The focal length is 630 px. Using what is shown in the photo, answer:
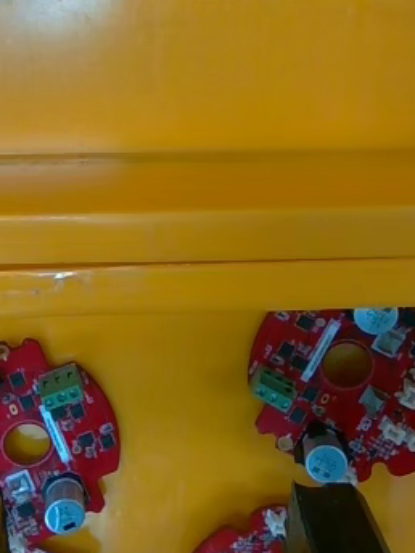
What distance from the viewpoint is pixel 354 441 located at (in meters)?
0.27

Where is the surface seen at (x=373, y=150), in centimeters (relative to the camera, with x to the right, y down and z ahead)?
(6.2, -4.7, 23.8)

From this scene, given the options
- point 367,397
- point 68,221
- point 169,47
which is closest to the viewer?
point 68,221

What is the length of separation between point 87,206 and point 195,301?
0.04 m

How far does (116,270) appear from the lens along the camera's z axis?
18.0 cm

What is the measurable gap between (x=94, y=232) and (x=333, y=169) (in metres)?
0.09

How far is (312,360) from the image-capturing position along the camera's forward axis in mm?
263

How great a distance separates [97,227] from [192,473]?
0.485 ft

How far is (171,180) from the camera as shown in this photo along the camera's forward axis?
0.672 feet

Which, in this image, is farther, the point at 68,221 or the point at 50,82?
the point at 50,82

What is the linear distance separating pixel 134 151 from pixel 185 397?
105 mm

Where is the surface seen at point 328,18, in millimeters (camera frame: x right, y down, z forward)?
(43, -92, 221)

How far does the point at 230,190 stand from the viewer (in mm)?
195

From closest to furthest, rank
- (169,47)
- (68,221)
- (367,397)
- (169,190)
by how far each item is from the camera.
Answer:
(68,221), (169,190), (169,47), (367,397)

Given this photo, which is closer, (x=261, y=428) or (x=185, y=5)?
(x=185, y=5)

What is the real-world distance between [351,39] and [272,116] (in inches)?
1.53

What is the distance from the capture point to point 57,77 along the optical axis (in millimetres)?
219

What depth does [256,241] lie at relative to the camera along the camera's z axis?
0.18 metres

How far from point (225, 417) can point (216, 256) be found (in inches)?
4.47

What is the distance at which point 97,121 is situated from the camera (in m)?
0.23

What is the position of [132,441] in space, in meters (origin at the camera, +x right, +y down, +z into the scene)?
(-0.032, 0.069, 0.276)

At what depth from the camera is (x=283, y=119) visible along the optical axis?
0.23 m

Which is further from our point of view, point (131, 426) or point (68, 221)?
point (131, 426)
